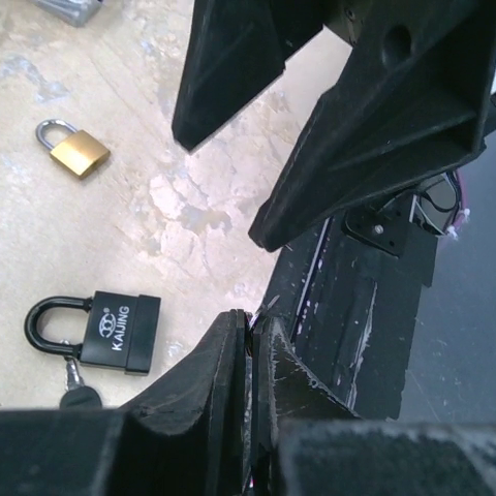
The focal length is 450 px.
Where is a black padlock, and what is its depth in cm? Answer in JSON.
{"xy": [116, 346], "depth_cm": 30.5}
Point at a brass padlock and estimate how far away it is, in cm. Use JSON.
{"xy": [79, 152], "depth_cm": 36.4}
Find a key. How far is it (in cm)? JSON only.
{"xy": [82, 397], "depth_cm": 30.3}
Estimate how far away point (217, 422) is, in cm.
7.0
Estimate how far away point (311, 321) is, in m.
0.40
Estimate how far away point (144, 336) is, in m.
0.31
